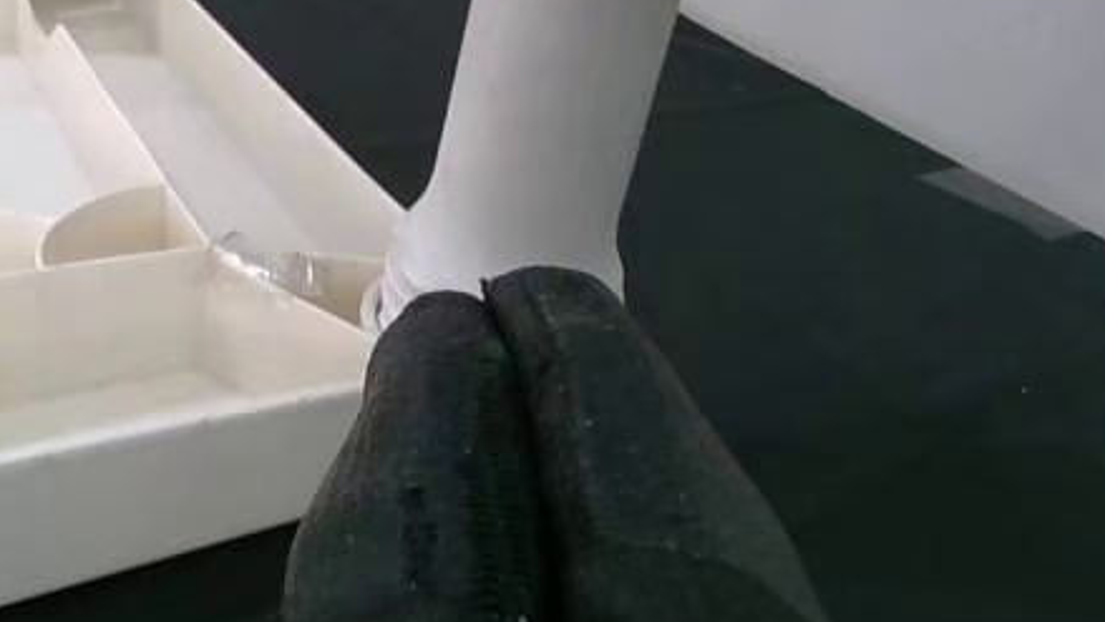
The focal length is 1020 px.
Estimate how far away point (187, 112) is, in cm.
36.0
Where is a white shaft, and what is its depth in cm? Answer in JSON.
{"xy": [582, 109], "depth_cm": 17.1}
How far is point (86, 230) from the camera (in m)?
0.22
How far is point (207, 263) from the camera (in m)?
0.21
